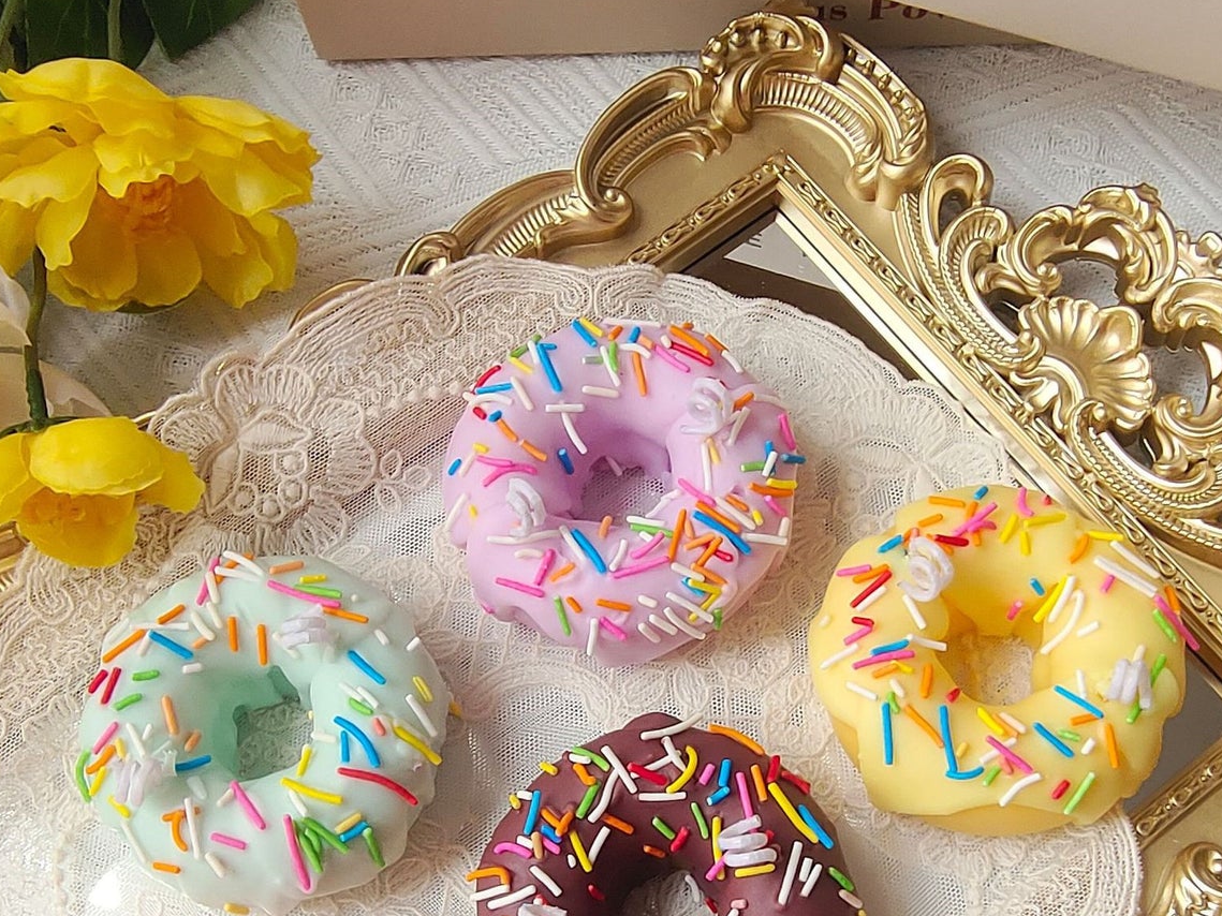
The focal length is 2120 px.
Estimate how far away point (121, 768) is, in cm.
39.3
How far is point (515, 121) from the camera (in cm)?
46.2
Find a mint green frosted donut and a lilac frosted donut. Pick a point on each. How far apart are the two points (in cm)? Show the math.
Mint green frosted donut: at (237, 676), depth: about 40.6 cm
Lilac frosted donut: at (620, 431), depth: about 42.2 cm
Offset across the image: about 8.8 cm
Depth offset = 42.2 - 40.6 = 1.6 cm
Straight-line distance = sqrt(offset across the image^2 + depth offset^2) = sqrt(8.8^2 + 1.6^2) = 8.9 cm
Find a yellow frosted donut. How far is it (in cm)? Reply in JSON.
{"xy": [1020, 602], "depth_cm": 40.3}
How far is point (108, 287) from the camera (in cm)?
42.1
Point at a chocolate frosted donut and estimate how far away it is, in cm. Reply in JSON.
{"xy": [633, 846], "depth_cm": 39.4}
